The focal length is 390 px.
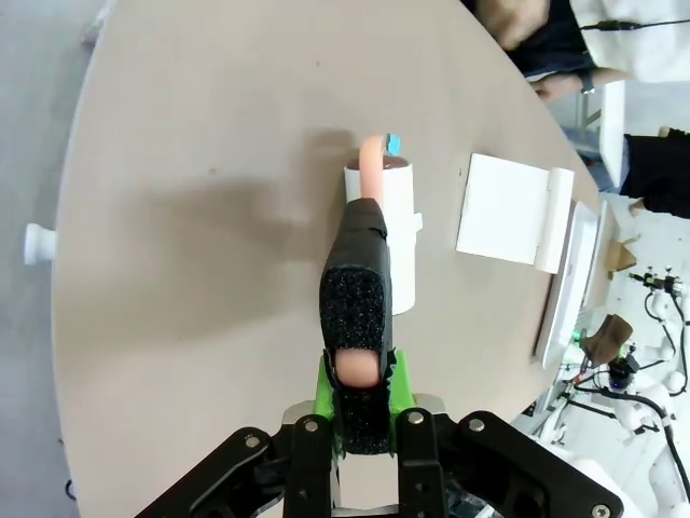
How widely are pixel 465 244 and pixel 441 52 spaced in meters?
0.191

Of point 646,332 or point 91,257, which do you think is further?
point 646,332

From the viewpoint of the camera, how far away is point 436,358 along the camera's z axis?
1.371ft

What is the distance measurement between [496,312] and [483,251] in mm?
167

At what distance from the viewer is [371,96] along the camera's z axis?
256 millimetres

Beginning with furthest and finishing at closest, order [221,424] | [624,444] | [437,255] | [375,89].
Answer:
[624,444] → [437,255] → [375,89] → [221,424]

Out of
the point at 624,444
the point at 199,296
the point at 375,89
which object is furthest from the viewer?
the point at 624,444

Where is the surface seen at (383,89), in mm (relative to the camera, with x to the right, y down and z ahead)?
(22, -139, 262)

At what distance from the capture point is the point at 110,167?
15.0 cm

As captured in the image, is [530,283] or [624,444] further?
[624,444]

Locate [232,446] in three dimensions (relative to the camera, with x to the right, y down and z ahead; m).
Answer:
(-0.032, 0.045, 0.095)

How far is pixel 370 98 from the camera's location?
25.6 cm

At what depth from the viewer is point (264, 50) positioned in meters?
0.189

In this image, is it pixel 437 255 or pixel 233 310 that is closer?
pixel 233 310

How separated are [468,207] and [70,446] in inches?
15.23

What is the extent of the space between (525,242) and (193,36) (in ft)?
1.148

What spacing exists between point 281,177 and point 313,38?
9.1 cm

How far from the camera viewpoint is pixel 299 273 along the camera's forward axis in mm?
250

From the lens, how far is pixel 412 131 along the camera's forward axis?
0.297 meters

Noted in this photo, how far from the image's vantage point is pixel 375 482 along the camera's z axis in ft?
1.317

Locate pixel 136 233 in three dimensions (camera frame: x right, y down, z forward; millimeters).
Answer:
(-105, -22, 168)

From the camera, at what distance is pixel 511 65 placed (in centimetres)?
40.5

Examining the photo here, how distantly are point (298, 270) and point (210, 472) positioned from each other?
172mm
